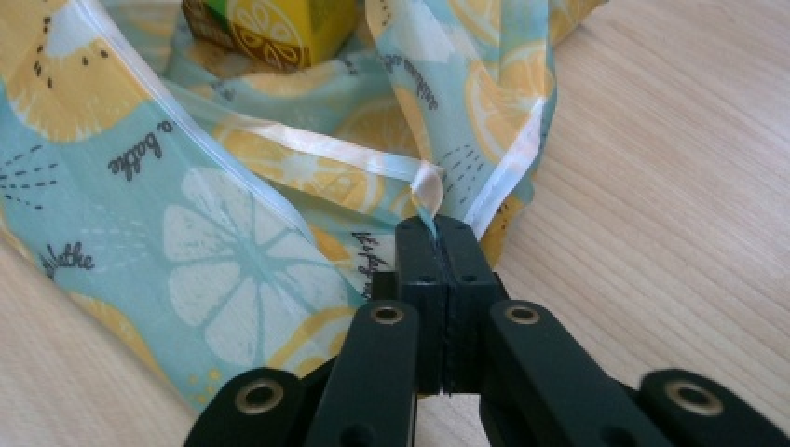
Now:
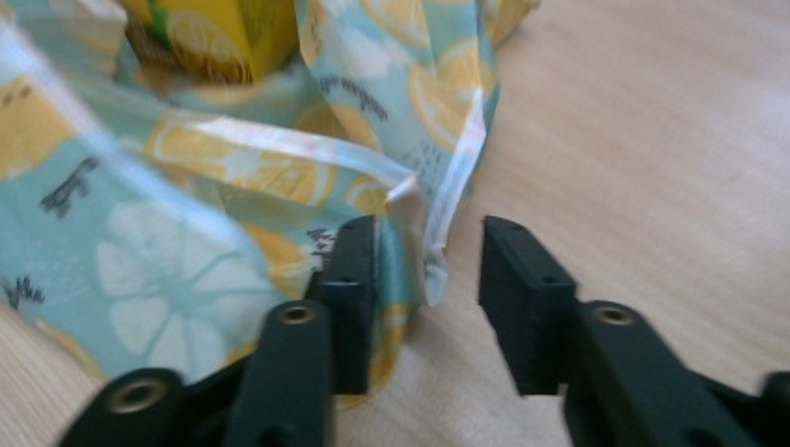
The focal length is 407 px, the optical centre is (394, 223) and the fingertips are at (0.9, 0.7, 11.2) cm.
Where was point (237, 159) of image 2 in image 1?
[294, 163]
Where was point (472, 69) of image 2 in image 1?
[535, 76]
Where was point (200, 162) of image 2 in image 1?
[259, 164]
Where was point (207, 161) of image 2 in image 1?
[266, 163]
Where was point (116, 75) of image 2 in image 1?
[170, 62]
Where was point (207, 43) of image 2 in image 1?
[268, 24]
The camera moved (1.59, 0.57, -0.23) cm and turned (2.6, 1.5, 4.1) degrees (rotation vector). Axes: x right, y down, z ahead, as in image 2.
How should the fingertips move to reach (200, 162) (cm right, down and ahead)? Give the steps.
In image 1: (259, 164)
Lens distortion: small
Without the rotation = (259, 164) rotated by (-2.6, -1.5, -4.1) degrees = (245, 192)
Shift in x = 245 - 200 = 45 px
Pixels from centre = 245 - 394 = -149 px
Depth = (focal length · move right - pixels from centre · move ahead) / shift = (407 · 1.59 - (-149) · (-0.23)) / 45 = (647.13 - 34.27) / 45 = 612.86 / 45 = 13.6 cm
Right of the camera = (x - centre x) · depth / focal length = (200 - 394) · 13.6 / 407 = -6.5 cm
Down from the camera = (y - centre y) · depth / focal length = (162 - 223) · 13.6 / 407 = -2.0 cm
Offset = (right, down, depth) - fingertips = (-6.5, -2.0, 13.6) - (0.9, 0.7, 11.2) = (-7.4, -2.7, 2.4) cm
Between the fingers? no
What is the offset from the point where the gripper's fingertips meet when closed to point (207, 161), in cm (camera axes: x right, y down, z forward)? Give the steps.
In image 1: (266, 163)
Lens distortion: small
Without the rotation = (266, 163) rotated by (-2.6, -1.5, -4.1) degrees = (252, 191)
Shift in x = 252 - 207 = 45 px
Pixels from centre = 252 - 394 = -142 px
Depth = (focal length · move right - pixels from centre · move ahead) / shift = (407 · 1.59 - (-142) · (-0.23)) / 45 = (647.13 - 32.66) / 45 = 614.47 / 45 = 13.7 cm
Right of the camera = (x - centre x) · depth / focal length = (207 - 394) · 13.7 / 407 = -6.3 cm
Down from the camera = (y - centre y) · depth / focal length = (161 - 223) · 13.7 / 407 = -2.1 cm
Offset = (right, down, depth) - fingertips = (-6.3, -2.1, 13.7) - (0.9, 0.7, 11.2) = (-7.2, -2.8, 2.5) cm
Between the fingers? no
